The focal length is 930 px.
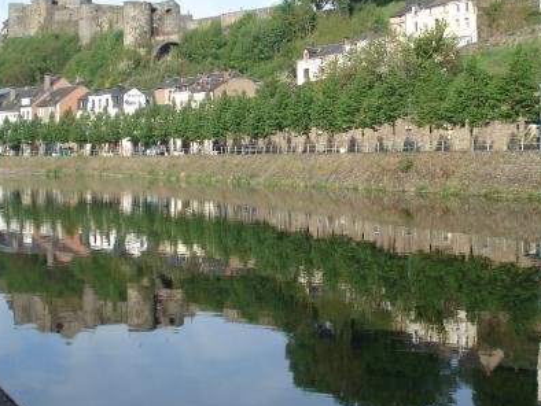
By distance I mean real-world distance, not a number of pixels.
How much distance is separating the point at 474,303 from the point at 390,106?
156ft

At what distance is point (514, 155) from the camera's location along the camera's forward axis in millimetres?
56931

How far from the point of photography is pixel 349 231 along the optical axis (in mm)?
42250

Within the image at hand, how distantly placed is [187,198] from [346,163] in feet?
42.0

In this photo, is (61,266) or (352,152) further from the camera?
(352,152)

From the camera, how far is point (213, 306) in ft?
84.9

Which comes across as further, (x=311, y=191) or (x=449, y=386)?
(x=311, y=191)

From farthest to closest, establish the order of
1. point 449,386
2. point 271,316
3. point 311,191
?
point 311,191, point 271,316, point 449,386

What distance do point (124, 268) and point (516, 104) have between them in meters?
34.4

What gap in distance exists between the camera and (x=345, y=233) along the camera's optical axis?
41.2 metres

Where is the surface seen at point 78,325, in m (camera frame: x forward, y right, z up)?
(23.63, -4.84, -3.11)

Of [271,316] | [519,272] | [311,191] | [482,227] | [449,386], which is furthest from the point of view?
[311,191]

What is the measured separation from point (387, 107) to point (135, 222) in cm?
2757

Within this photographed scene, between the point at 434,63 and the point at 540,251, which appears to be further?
the point at 434,63

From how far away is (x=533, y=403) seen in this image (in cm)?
1593

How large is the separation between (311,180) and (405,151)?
28.5ft

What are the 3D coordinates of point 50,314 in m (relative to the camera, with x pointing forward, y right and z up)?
(24.86, -5.85, -2.97)

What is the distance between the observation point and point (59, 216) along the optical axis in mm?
55838

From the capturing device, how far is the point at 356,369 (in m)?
18.5

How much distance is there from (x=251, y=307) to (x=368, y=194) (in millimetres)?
39232

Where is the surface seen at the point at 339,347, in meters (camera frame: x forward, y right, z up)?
(20.26, 1.51, -3.16)

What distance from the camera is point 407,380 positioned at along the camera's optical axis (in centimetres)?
1759

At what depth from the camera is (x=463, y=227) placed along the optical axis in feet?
139
